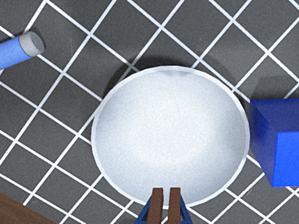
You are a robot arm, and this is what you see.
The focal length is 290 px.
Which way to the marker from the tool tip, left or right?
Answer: Left
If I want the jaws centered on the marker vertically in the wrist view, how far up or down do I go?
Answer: 1.8 in up
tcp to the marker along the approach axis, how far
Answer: About 4.0 in
